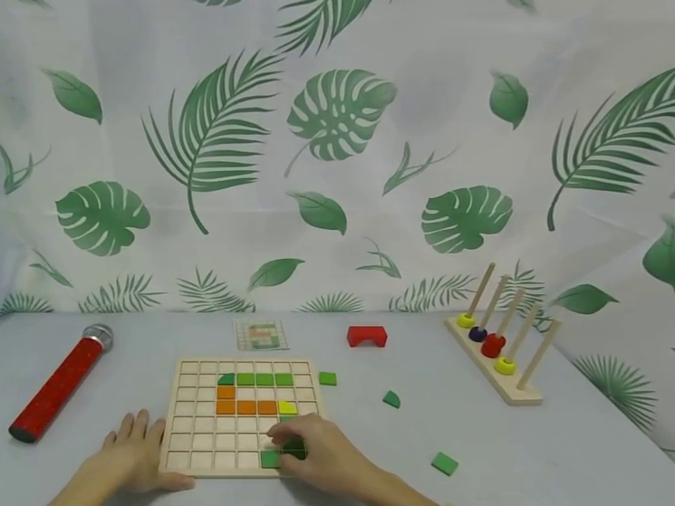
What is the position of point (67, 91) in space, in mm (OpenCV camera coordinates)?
(-355, -240, 537)

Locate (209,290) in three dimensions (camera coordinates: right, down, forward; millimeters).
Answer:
(-233, 75, 773)

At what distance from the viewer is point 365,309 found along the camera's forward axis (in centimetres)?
88.0

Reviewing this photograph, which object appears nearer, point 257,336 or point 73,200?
point 73,200

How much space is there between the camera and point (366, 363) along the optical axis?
73.5 cm

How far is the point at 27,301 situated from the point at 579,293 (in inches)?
37.59

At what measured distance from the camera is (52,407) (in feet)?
1.698

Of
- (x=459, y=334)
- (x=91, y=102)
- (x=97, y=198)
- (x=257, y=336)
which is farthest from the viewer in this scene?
(x=459, y=334)

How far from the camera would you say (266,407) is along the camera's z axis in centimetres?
60.8

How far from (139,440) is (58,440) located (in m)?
0.120

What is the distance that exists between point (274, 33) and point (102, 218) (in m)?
0.392

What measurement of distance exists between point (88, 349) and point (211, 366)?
0.197 meters

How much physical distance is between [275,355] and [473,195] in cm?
42.0

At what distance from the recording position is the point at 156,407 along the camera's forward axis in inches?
22.45

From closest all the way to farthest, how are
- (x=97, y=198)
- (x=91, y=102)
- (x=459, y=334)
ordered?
(x=91, y=102), (x=97, y=198), (x=459, y=334)

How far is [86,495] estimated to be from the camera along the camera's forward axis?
34.3 centimetres

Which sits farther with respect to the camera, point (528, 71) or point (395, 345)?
point (395, 345)

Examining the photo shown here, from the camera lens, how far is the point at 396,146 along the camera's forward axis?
67.9 cm

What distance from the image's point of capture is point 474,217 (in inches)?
30.33

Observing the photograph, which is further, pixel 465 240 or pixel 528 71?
pixel 465 240

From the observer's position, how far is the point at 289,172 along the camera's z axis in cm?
66.2

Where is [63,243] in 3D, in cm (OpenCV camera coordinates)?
(-44.7, -2.0, 65.0)

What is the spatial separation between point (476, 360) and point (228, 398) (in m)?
0.418
